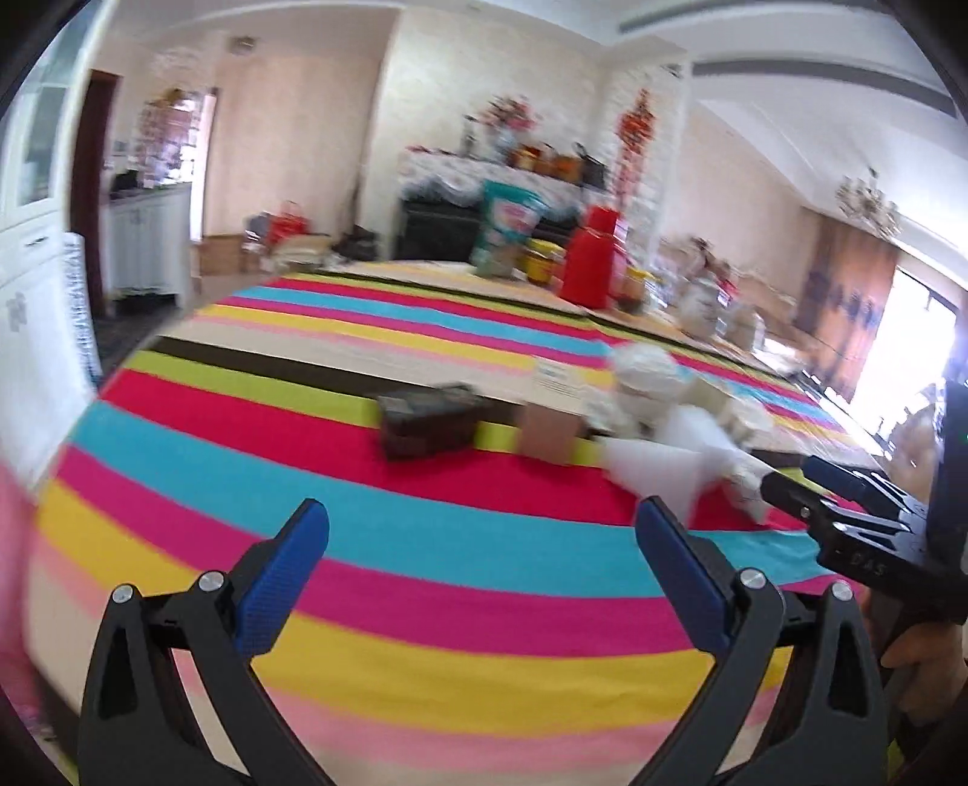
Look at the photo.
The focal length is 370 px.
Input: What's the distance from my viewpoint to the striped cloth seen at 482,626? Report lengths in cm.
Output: 16.8 cm
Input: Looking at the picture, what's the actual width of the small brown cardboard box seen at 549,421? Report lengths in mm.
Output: 46 mm
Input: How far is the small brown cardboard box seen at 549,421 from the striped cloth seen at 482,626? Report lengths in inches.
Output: 6.1 in
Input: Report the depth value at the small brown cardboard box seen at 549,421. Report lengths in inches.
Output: 10.8 in
